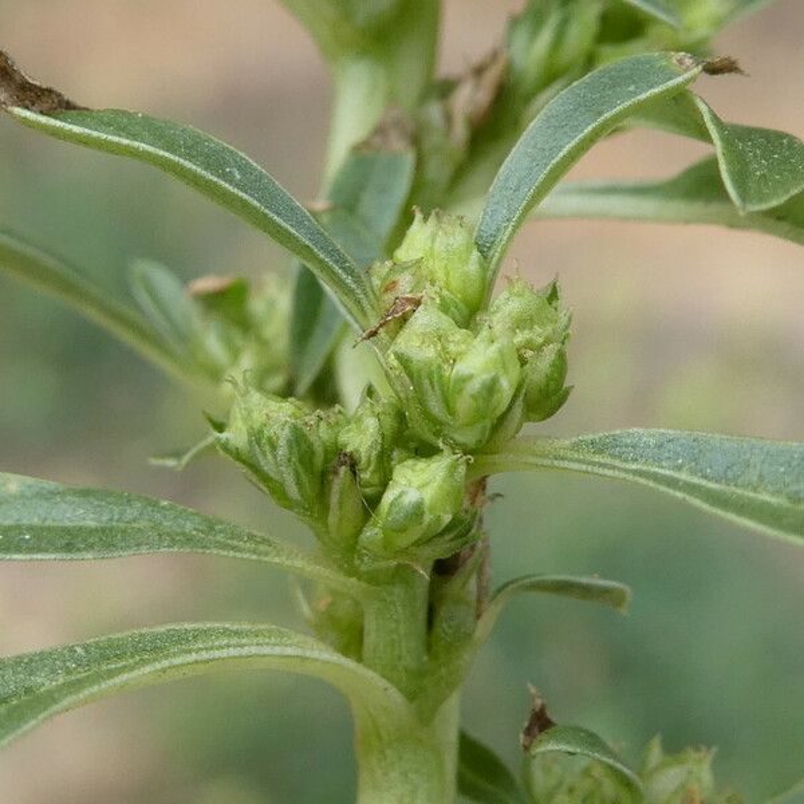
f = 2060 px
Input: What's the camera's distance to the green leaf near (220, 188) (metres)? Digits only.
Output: 0.056
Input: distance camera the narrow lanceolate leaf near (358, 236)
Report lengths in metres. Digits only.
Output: 0.067
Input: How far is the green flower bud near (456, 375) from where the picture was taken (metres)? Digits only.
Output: 0.054
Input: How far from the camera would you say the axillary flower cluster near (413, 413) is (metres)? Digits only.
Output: 0.055
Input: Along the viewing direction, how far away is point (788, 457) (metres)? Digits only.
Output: 0.053
